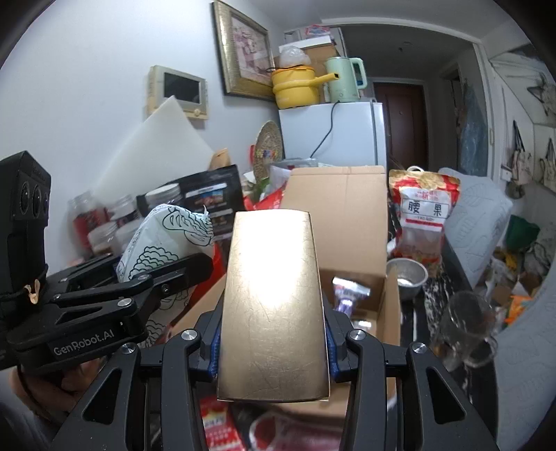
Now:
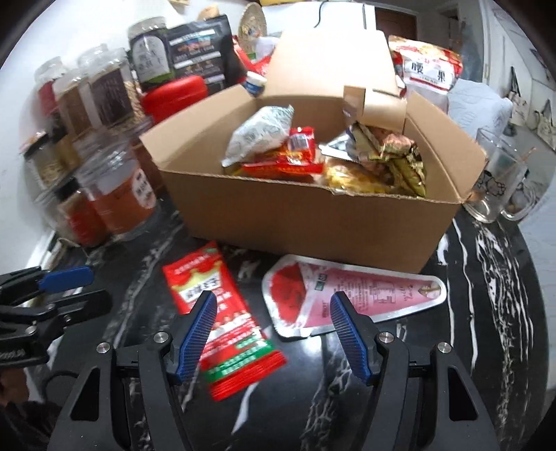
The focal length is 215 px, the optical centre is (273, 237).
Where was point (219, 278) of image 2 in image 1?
[223, 418]
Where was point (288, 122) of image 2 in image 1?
hidden
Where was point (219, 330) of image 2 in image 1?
[221, 446]
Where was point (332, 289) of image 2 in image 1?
[289, 435]
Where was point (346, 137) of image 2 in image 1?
hidden
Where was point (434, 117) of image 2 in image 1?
[393, 320]
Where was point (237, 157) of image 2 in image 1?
hidden
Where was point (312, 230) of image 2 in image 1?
[277, 410]
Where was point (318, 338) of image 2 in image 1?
out of view
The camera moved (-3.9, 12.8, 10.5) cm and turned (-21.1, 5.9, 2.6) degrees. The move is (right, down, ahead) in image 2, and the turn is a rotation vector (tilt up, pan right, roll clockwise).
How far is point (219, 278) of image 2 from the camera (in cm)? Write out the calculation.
Same point in image 1: (223, 418)
Lens distortion: too large to triangulate
Estimated depth ≈ 17.5 cm
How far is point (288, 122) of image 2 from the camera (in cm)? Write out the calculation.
Same point in image 1: hidden, so can't triangulate
Estimated depth ≈ 26.0 cm
